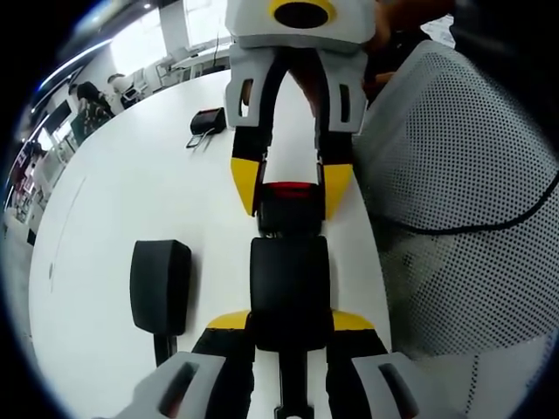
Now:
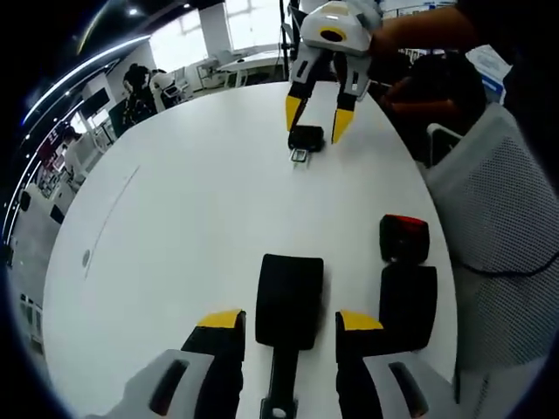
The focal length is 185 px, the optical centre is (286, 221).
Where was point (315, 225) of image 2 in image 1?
[196, 206]
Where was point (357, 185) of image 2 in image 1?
hidden
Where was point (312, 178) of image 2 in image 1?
[205, 159]
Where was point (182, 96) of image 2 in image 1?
[142, 97]
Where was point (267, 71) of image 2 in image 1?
[223, 63]
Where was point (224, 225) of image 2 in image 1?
[128, 218]
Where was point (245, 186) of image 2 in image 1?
[149, 178]
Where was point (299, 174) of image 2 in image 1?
[194, 157]
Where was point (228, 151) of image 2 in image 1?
[146, 148]
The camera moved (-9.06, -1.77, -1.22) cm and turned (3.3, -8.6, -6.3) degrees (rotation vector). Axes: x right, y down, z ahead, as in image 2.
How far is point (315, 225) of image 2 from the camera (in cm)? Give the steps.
Match in image 1: (196, 206)
Lens distortion: too large to triangulate
Estimated depth ≈ 19.0 cm
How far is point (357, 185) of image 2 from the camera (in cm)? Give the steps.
Match in image 1: hidden, so can't triangulate
Estimated depth ≈ 21.5 cm
